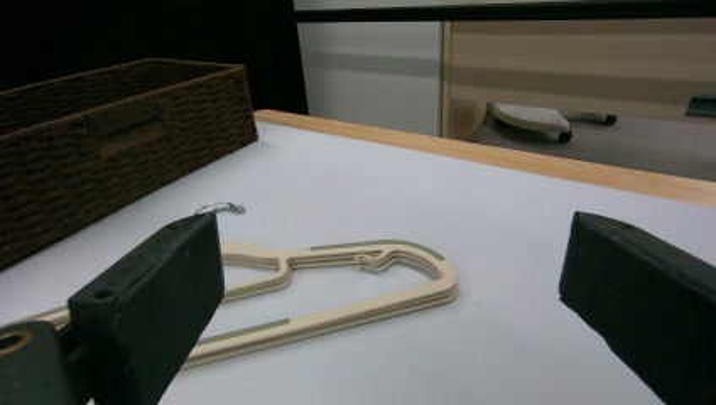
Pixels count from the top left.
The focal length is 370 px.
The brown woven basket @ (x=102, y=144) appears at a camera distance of 0.415 m.
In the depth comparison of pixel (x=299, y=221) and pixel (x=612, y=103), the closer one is pixel (x=299, y=221).
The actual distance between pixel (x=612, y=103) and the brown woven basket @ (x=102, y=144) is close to 1.439 m.
